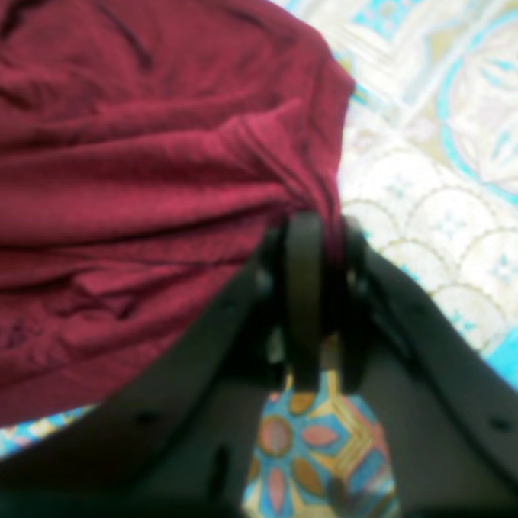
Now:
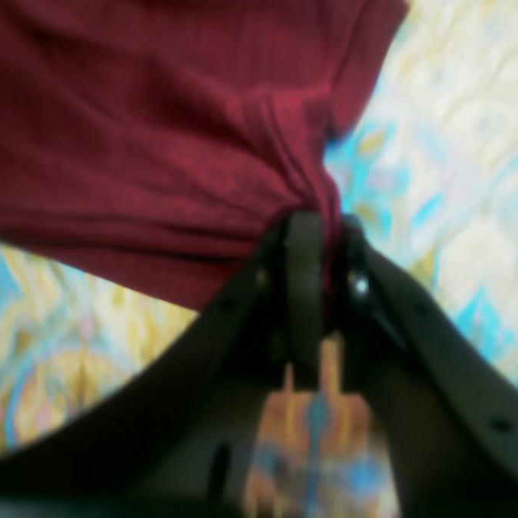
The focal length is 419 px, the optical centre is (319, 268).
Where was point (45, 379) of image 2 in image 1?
out of view
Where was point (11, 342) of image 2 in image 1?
out of view
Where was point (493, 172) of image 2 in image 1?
hidden
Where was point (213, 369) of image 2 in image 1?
on the gripper
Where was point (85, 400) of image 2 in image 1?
out of view
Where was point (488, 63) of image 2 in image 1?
hidden
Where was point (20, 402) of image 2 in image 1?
out of view
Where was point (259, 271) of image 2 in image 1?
on the gripper
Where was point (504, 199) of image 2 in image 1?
hidden
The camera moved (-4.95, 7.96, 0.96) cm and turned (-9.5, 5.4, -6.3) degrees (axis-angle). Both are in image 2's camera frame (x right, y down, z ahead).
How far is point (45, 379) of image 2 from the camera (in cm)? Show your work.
In image 1: out of view, so can't triangulate
Estimated depth ≈ 21.2 cm
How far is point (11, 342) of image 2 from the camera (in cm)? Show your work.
In image 1: out of view, so can't triangulate
Estimated depth ≈ 21.8 cm
